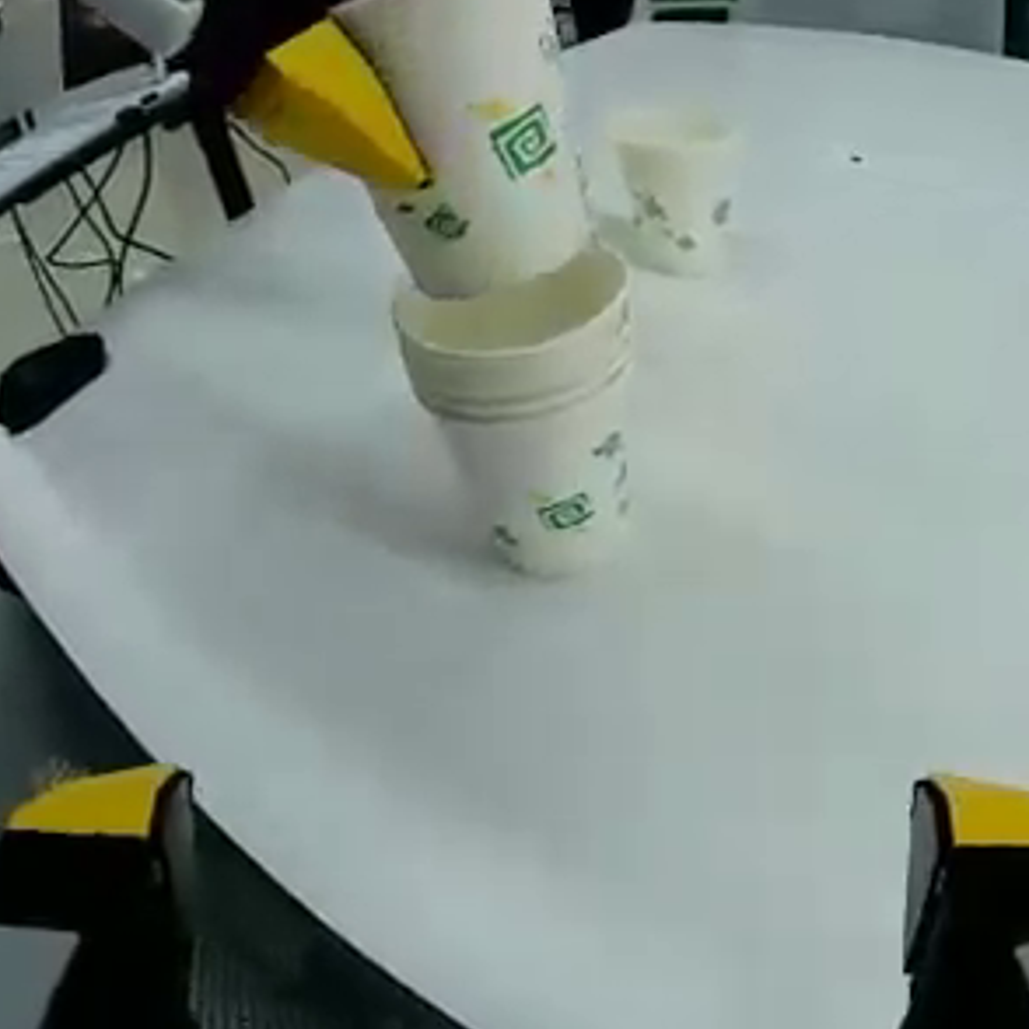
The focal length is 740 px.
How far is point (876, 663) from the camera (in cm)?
21.9
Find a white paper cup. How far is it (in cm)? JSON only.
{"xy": [677, 159], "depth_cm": 37.1}
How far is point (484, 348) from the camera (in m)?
0.20
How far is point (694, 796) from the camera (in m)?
0.20
